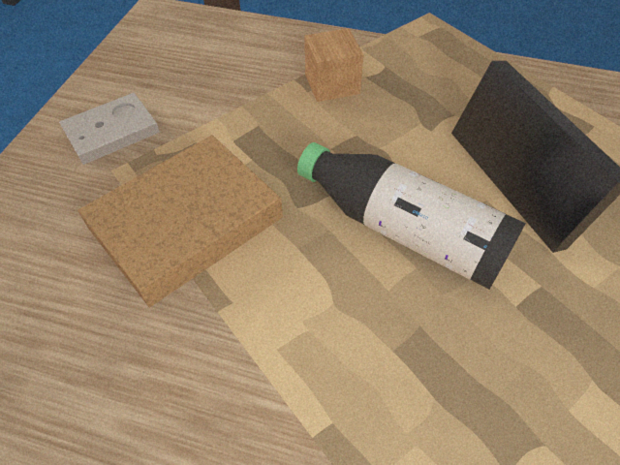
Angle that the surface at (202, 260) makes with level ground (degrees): 90
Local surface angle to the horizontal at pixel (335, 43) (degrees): 0
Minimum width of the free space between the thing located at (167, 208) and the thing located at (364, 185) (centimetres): 2.8
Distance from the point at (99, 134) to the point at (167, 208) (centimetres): 13.0
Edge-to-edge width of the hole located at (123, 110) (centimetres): 2.2
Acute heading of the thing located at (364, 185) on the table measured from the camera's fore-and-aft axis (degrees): 55
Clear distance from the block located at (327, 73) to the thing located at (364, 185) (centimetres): 9.3
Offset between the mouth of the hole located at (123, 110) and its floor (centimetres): 0.3
